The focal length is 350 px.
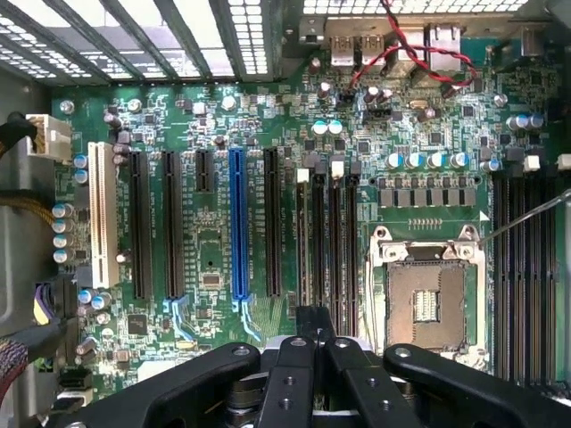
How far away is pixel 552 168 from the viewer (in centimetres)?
20.1

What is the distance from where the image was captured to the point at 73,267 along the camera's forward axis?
0.711ft

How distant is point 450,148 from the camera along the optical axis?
0.22m

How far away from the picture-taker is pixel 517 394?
82 mm

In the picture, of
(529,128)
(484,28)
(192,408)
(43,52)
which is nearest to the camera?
(192,408)

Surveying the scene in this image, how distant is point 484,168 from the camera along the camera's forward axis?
219 mm

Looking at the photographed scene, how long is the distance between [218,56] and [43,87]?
116mm

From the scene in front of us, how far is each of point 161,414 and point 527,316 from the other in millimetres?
233

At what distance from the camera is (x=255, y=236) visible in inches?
8.65

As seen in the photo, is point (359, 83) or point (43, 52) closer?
point (43, 52)

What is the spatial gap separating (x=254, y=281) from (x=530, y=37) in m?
0.21

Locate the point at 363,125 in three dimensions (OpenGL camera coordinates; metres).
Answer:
(0.049, 0.058, -0.219)

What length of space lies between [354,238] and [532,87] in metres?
0.15

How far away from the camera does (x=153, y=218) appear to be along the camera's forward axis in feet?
0.71

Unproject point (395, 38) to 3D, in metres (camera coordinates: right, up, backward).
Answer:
(0.061, 0.100, -0.193)

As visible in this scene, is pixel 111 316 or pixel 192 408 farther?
pixel 111 316

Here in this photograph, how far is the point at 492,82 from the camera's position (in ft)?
0.72

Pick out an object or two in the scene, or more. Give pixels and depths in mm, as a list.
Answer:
- empty CPU socket (426,299): 221 mm
